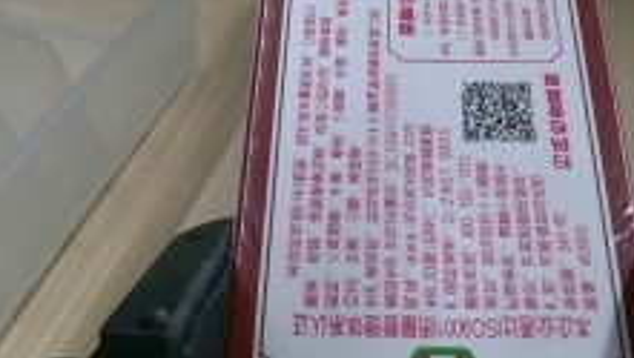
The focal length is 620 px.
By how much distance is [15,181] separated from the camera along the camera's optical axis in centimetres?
16.8

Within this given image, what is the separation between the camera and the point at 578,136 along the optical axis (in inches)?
3.30

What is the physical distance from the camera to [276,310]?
7.7 centimetres

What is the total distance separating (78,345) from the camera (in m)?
0.186

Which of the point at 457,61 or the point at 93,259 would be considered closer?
the point at 457,61

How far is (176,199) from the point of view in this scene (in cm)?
22.4

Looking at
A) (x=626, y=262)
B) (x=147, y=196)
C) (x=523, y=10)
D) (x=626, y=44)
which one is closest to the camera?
(x=626, y=262)

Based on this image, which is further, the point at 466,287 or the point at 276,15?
the point at 276,15

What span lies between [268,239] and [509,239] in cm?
3.1

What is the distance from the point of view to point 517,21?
9.5cm

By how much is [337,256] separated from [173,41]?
0.181 meters

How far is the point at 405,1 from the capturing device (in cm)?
9.9

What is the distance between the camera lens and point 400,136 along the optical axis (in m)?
0.087

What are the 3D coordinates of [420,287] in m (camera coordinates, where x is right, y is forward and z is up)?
(0.013, 0.076, -0.014)

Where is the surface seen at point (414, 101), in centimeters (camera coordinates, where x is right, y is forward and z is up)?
(1.4, 8.9, 1.1)

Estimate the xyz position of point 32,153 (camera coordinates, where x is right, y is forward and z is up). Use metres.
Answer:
(-0.074, 0.172, 0.006)

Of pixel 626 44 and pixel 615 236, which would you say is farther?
pixel 626 44

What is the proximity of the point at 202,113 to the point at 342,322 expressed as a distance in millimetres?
190

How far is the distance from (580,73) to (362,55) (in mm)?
32

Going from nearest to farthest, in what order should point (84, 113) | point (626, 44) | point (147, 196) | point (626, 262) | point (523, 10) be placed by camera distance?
point (626, 262) < point (523, 10) < point (84, 113) < point (147, 196) < point (626, 44)

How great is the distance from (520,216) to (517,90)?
0.020m

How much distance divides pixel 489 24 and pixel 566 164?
1.04 inches

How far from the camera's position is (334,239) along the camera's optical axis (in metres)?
0.080
